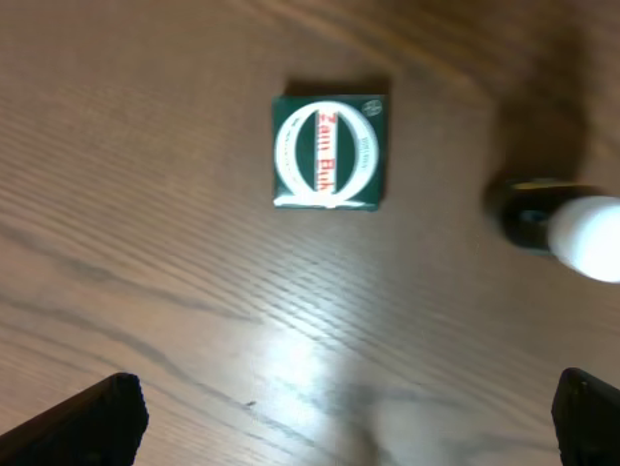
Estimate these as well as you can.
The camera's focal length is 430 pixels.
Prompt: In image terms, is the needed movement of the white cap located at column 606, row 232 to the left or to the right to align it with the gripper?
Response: Left.

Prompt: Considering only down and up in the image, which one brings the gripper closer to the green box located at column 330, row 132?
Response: Up.

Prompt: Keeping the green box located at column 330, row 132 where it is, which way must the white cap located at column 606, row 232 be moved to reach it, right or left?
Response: Left.

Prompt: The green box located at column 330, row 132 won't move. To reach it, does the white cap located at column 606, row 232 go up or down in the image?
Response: Up.

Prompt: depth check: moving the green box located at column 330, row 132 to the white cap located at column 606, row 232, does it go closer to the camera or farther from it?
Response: Closer.

